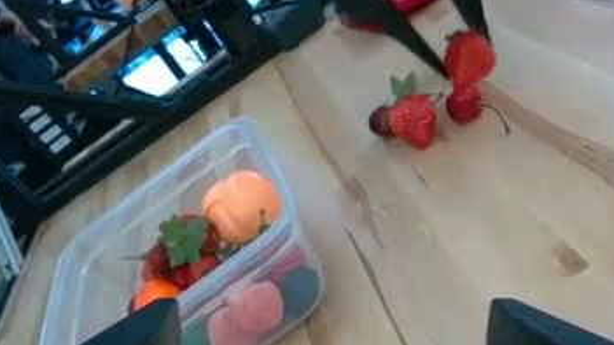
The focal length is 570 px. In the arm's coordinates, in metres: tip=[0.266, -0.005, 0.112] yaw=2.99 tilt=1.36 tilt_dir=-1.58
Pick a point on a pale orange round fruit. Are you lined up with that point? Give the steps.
Pale orange round fruit: pixel (238, 200)
Spot straight below the gripper: below the image
Gap right in the image ~ -0.108 m
Gap up in the image ~ 0.235 m
Image right, in the arm's axes = (cos(yaw), sin(yaw)) = (cos(2.99), sin(2.99)) = (-0.989, 0.151)
Image up, in the arm's axes = (-sin(yaw), cos(yaw)) = (-0.151, -0.989)
Move = gap right * image right + gap up * image up = -0.108 * (-0.989, 0.151) + 0.235 * (-0.151, -0.989) = (0.071, -0.249) m
Target = tip + move = (0.266, -0.005) + (0.071, -0.249) = (0.337, -0.254) m
Length of the move = sqrt(0.071**2 + (-0.249)**2) = 0.259 m
Lined up (within 0.02 m)? 0.259 >= 0.02, so no
